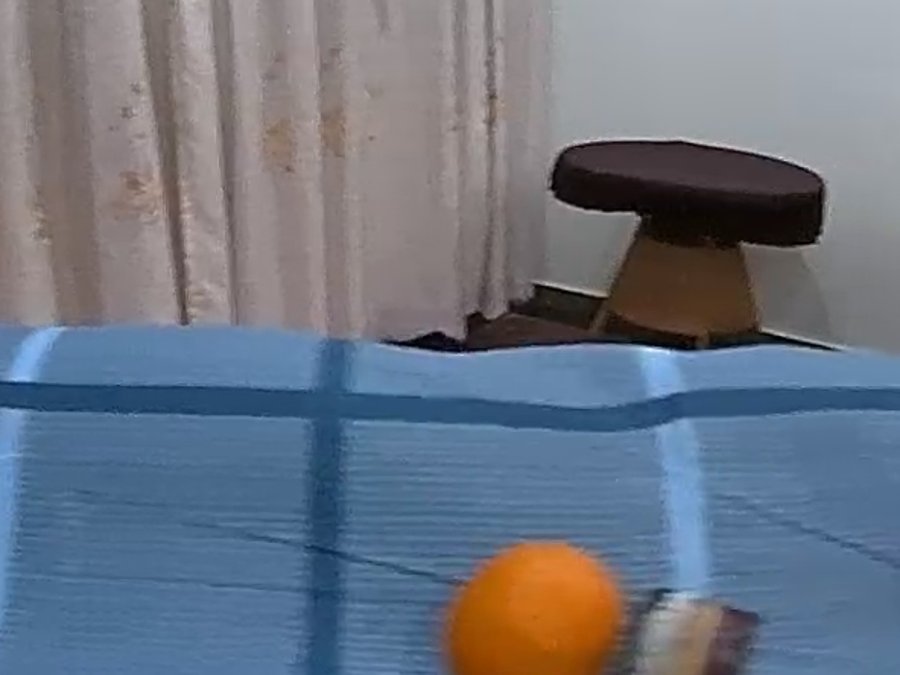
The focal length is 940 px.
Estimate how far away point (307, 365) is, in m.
0.300
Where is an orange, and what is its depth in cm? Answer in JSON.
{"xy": [535, 624], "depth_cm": 21.7}
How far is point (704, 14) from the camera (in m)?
2.106
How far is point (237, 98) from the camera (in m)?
1.487
